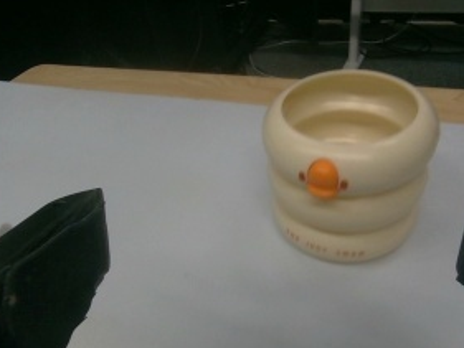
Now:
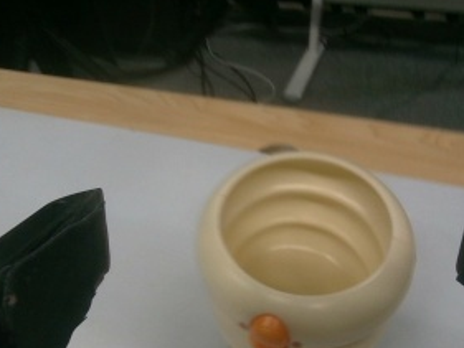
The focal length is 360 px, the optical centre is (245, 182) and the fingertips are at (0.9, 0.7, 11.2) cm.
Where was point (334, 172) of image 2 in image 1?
[374, 88]
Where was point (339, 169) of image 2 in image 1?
[377, 81]
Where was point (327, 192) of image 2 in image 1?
[367, 109]
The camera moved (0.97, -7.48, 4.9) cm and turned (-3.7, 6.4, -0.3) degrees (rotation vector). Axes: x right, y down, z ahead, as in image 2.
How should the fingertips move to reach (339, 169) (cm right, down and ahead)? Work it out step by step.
Match in image 1: (377, 81)
Lens distortion: small
With the camera's turn undone = (377, 81) rotated by (3.7, -6.4, 0.3) degrees = (336, 60)
Disparity in y = 60 - 169 = -109 px
Pixels from centre = 60 - 182 = -122 px
Depth = (focal length × move down - pixels from centre × move ahead) / disparity = (360 × (-7.48) - (-122) × 4.9) / (-109) = (-2692.8 - (-597.8)) / (-109) = -2095 / (-109) = 19.2 cm
Right of the camera = (x - centre x) × depth / focal length = (339 - 245) × 19.2 / 360 = 5.0 cm
Down from the camera = (y - centre y) × depth / focal length = (169 - 182) × 19.2 / 360 = -0.7 cm
From the fingertips = (right, down, depth) - fingertips = (5.0, -0.7, 19.2) - (0.9, 0.7, 11.2) = (4.1, -1.4, 8.0) cm
Between the fingers? no
